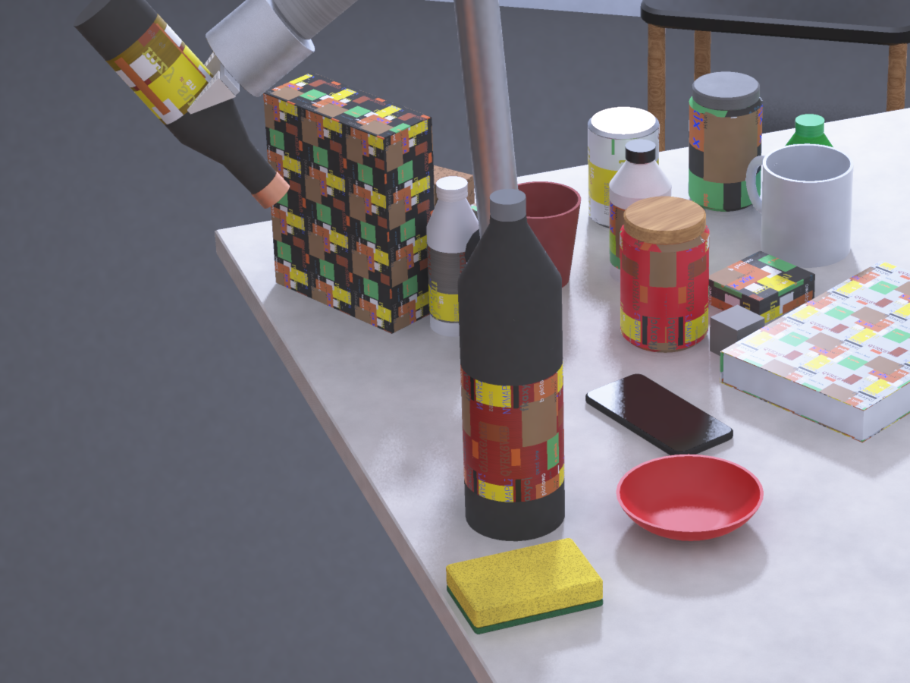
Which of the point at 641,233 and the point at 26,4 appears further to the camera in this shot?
the point at 26,4

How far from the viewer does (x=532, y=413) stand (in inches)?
99.28

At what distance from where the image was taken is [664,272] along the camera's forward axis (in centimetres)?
281.9

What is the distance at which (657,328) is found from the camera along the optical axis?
2849mm

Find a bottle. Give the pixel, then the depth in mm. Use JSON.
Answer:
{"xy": [448, 252], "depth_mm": 2864}

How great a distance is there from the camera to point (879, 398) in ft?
8.886

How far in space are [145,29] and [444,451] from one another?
0.487 meters

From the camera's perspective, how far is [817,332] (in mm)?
2821

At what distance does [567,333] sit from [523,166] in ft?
7.693

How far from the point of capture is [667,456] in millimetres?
2641

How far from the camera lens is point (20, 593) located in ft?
13.392

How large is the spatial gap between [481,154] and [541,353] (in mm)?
316

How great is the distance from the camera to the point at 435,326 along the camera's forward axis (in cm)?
291.3

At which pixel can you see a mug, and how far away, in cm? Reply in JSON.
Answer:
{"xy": [804, 203], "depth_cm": 298.0}

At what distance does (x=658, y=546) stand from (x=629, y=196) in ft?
1.627

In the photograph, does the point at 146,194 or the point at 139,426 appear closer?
the point at 139,426

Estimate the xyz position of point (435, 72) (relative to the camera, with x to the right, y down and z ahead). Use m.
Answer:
(-0.037, -0.508, 5.606)

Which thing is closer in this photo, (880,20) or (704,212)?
(704,212)

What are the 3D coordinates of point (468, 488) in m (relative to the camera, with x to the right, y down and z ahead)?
(0.012, 0.128, 2.585)
